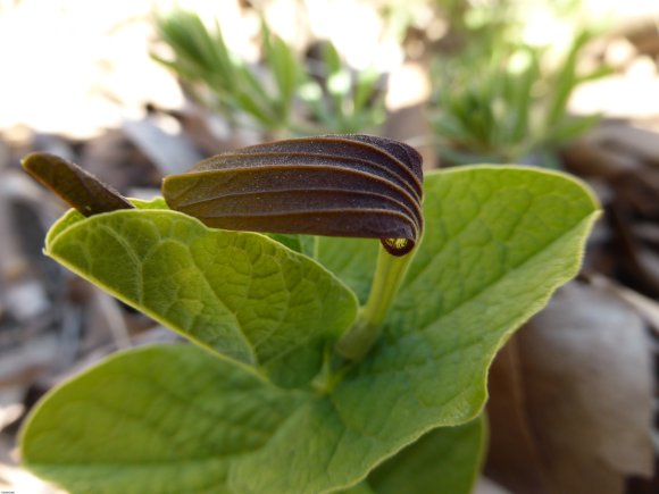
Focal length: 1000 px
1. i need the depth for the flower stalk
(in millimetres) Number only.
103
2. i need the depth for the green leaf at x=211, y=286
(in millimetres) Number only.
94
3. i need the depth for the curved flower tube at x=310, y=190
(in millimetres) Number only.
84
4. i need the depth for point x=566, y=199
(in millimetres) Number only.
108
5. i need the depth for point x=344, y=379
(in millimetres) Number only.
113
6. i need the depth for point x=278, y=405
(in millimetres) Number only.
119
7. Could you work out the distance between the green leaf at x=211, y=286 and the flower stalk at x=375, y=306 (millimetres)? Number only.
19
